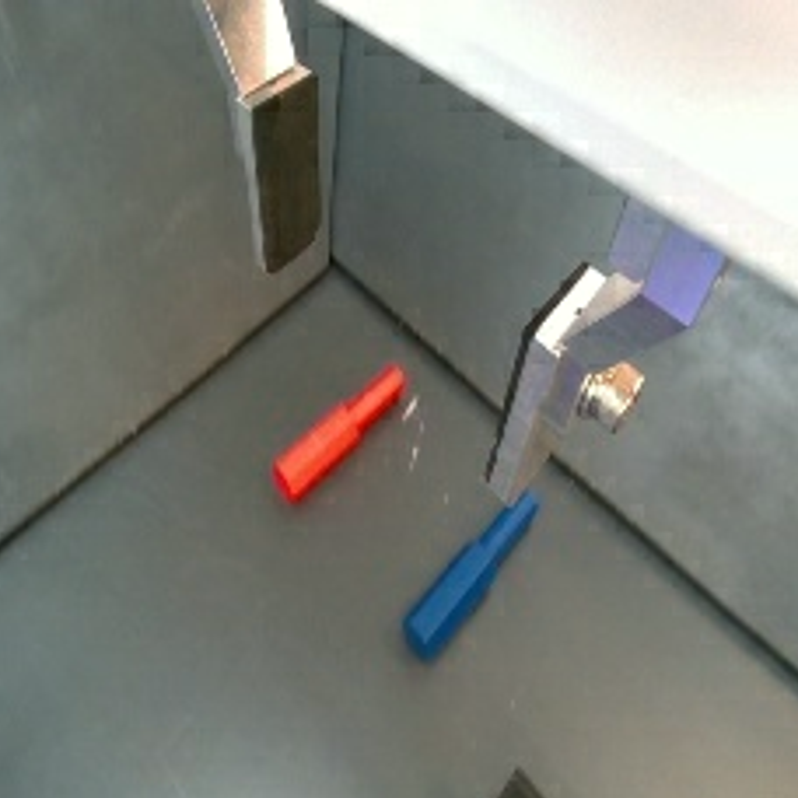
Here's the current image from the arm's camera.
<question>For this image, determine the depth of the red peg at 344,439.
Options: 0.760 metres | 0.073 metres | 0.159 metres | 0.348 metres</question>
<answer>0.348 metres</answer>
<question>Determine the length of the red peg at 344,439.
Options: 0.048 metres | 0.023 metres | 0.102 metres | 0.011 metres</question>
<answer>0.102 metres</answer>
